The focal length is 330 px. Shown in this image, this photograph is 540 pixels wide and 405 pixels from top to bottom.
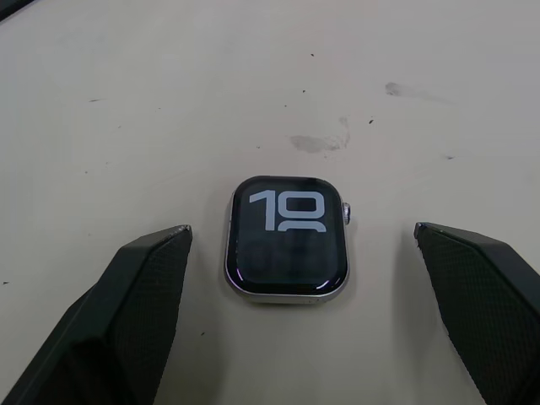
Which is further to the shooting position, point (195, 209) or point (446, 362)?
point (195, 209)

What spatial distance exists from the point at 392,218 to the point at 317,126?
1.88 inches

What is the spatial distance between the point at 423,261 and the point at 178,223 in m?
0.077

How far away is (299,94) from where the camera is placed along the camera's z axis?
0.461ft

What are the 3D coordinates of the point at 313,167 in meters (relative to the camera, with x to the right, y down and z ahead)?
(0.016, -0.012, 0.120)

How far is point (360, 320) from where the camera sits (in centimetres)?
9.1

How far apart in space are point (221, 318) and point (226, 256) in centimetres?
1.7

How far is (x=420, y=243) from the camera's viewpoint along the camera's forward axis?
0.100m

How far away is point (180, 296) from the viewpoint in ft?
0.292

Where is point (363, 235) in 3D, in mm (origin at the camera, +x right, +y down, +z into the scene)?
(30, 11, 104)

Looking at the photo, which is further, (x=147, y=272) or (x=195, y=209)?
(x=195, y=209)

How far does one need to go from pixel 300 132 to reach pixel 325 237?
5.2 cm

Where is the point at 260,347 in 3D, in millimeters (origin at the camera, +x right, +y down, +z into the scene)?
(-2, 38, 87)

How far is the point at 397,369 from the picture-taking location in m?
0.085

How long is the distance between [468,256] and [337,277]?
0.032m

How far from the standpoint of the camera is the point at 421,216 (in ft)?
0.355

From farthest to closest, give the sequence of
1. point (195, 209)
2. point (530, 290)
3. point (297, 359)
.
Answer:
point (195, 209)
point (297, 359)
point (530, 290)

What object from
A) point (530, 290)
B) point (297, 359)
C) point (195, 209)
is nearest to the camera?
point (530, 290)

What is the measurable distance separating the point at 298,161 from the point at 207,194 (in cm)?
3.5

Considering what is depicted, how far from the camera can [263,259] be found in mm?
90

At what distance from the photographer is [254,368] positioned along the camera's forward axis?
8.4cm

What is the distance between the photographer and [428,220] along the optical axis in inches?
4.23

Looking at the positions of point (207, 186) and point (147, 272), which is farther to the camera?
point (207, 186)
